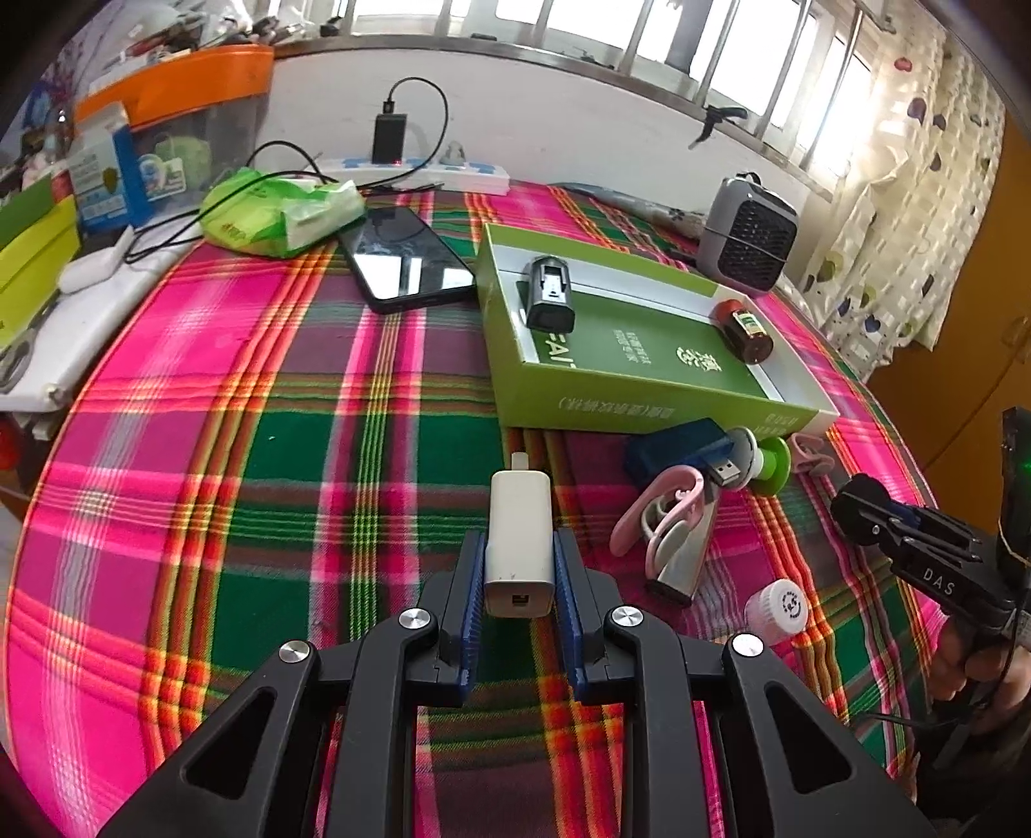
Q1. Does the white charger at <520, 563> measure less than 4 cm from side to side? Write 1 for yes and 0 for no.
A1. 1

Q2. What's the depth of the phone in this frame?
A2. 24.4 cm

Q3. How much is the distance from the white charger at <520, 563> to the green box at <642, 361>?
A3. 17.0 cm

